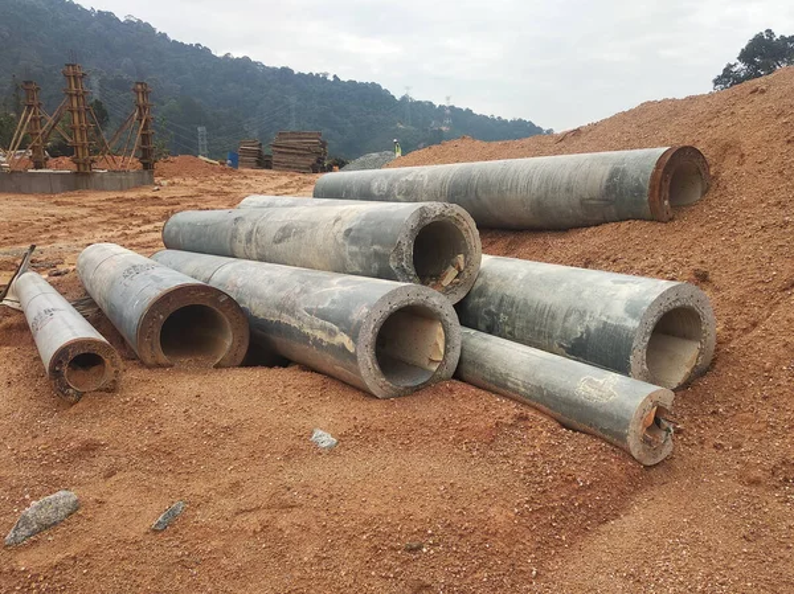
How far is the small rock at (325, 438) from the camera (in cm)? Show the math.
Endpoints: (312, 433), (337, 444)
True size: about 17.9 cm
Apparent size = sqrt((337 - 312)^2 + (444 - 433)^2) = 27 px
Focal length: about 610 px
Depth = focal length * true size / apparent size = 610 * 17.9 / 27 = 404.4 cm
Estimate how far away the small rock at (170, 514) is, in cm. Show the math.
Endpoints: (153, 531), (184, 501)
True size: about 23.1 cm
Apparent size = sqrt((184 - 153)^2 + (531 - 501)^2) = 43 px
Depth = focal length * true size / apparent size = 610 * 23.1 / 43 = 327.7 cm
